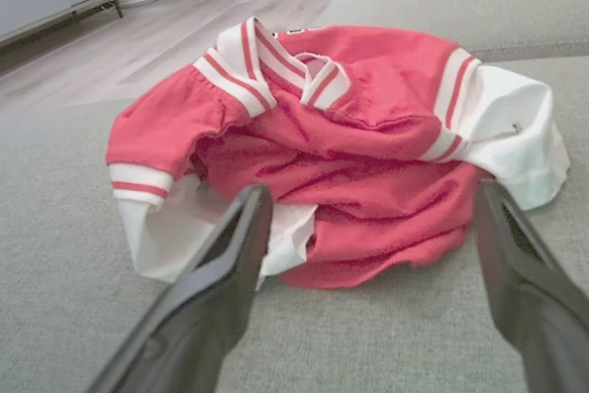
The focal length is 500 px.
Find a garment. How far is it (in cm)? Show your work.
Location: (358, 117)
Edge pixels: (109, 143), (567, 167)
Apparent size = sqrt((567 - 109)^2 + (167 - 143)^2) = 459 px
Actual size: about 23.5 cm
Depth = focal length * actual size / apparent size = 500 * 23.5 / 459 = 25.6 cm
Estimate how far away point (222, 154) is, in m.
0.26
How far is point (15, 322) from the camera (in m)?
0.24
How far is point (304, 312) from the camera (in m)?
0.22
